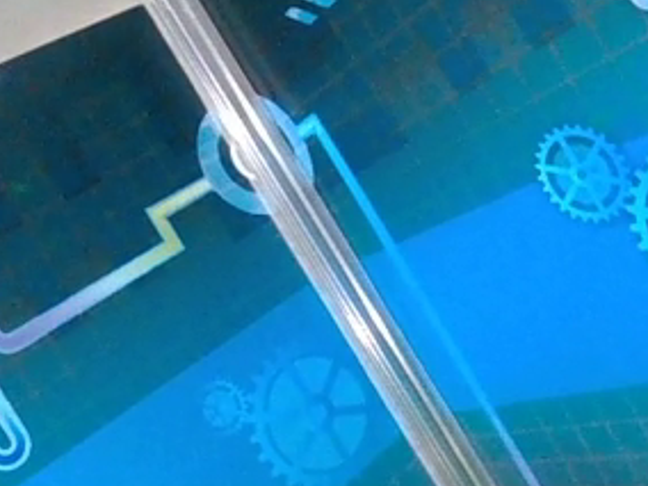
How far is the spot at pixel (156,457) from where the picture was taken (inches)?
32.2 inches.

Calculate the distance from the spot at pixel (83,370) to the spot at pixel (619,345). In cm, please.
46.7 centimeters.

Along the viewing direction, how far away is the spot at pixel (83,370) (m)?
0.805 meters.

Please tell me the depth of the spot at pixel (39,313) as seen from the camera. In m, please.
0.798 meters.

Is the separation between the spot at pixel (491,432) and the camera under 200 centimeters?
Yes.

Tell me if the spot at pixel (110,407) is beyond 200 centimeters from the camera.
No.

